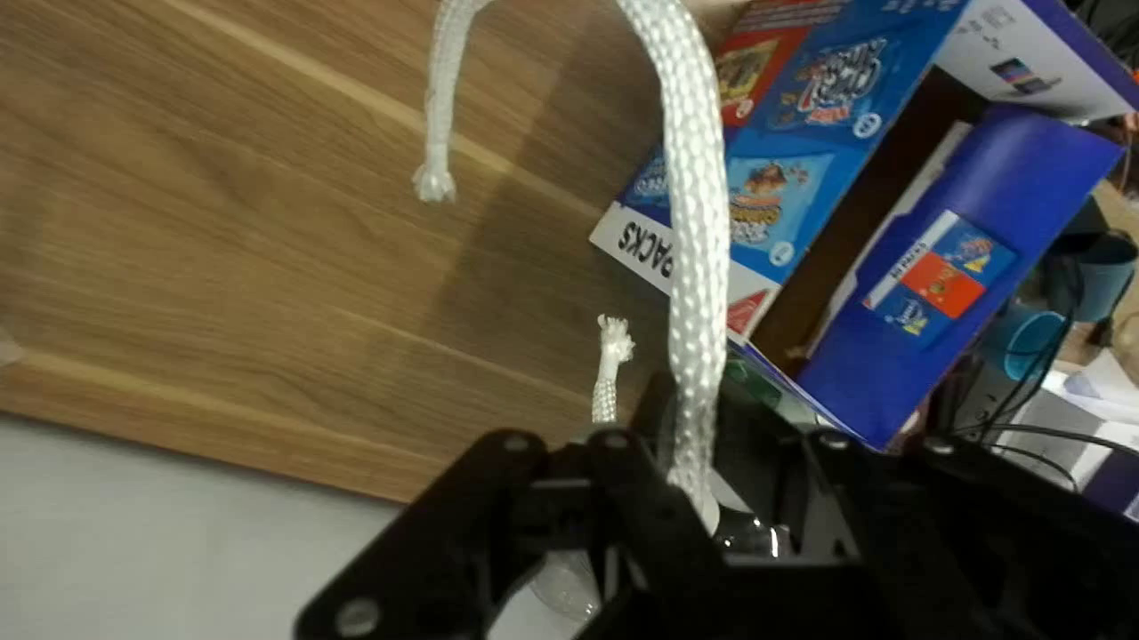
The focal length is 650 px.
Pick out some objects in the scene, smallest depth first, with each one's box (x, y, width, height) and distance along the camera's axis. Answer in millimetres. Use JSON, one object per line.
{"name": "blue snack box", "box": [591, 0, 374, 344], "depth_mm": 404}
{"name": "blue mug", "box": [980, 304, 85, 77], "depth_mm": 675}
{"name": "blue mug", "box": [1044, 232, 95, 91], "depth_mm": 712}
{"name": "white paper", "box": [1064, 349, 75, 61], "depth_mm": 754}

